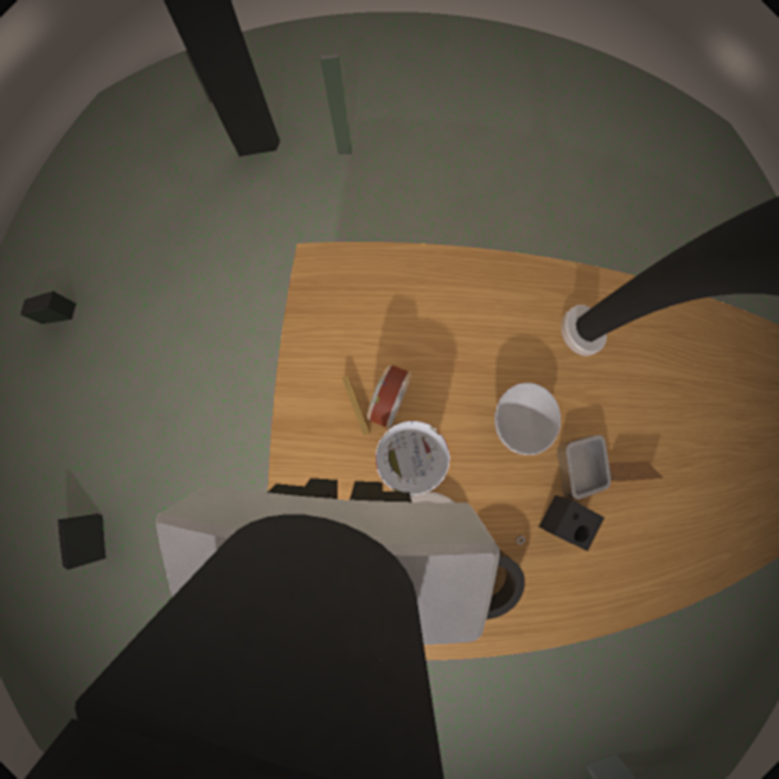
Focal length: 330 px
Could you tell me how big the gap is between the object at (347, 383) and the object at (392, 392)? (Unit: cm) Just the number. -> 1.1
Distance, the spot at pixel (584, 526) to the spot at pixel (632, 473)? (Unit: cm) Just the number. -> 13.2
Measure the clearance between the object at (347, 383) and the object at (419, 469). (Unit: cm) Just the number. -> 3.1
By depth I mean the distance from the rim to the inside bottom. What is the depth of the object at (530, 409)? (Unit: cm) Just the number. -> 4.5
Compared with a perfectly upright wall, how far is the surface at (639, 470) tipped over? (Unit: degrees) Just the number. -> 31
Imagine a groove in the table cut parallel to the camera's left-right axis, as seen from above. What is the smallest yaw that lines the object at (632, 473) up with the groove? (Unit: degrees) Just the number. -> 4
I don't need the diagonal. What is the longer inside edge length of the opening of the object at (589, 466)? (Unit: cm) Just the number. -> 7.9
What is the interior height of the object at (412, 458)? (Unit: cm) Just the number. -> 8.6
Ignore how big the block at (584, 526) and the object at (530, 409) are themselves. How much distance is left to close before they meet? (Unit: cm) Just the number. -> 8.6
